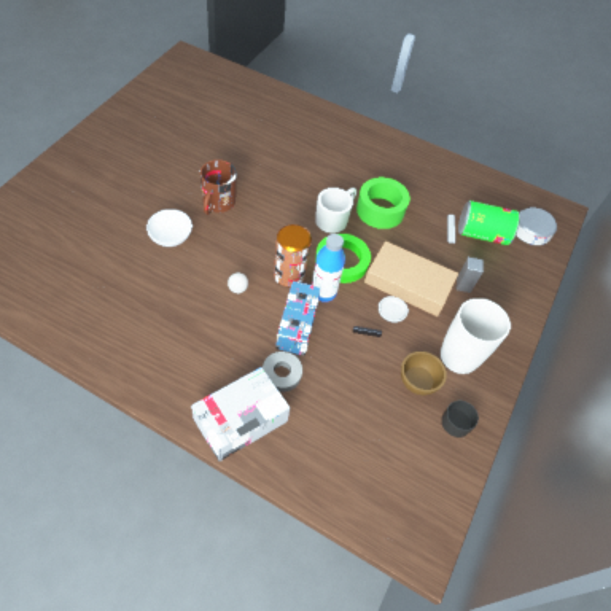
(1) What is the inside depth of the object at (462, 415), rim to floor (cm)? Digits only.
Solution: 3.3
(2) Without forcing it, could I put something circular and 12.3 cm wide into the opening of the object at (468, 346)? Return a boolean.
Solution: False
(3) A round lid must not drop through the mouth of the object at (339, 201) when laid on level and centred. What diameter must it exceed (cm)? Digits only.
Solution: 6.3
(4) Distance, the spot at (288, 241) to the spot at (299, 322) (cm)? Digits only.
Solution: 15.3
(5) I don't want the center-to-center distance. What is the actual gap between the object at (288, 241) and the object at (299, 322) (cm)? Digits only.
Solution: 2.0
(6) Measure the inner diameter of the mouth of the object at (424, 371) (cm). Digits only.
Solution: 7.2
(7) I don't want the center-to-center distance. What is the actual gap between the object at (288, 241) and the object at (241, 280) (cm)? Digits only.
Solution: 5.8
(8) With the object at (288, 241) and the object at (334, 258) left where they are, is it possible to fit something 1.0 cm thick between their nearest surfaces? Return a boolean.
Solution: True
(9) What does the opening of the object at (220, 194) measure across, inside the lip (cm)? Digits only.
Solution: 7.0
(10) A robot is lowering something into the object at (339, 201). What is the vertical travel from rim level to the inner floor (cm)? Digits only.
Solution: 6.1
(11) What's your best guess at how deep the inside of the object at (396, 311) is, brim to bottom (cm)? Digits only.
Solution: 0.8
